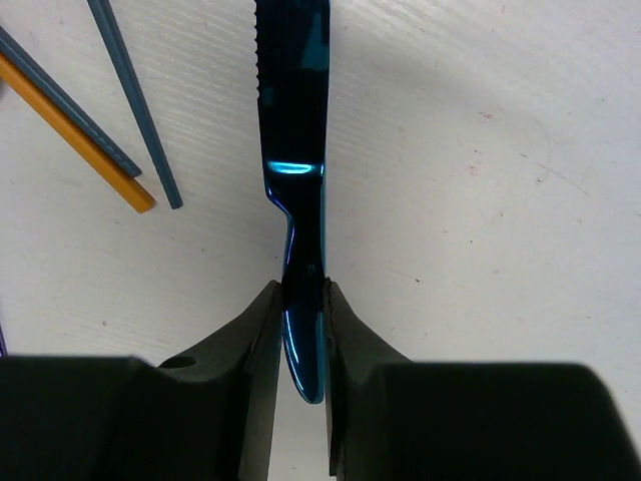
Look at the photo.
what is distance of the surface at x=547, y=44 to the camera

Approximately 14.0 cm.

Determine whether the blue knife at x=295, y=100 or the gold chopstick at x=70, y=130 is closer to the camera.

I'd say the blue knife.

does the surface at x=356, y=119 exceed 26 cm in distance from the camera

No.

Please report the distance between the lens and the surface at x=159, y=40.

That's 13.4 cm.

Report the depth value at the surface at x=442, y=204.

It's 17.3 cm away.

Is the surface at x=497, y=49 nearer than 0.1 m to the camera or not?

No.

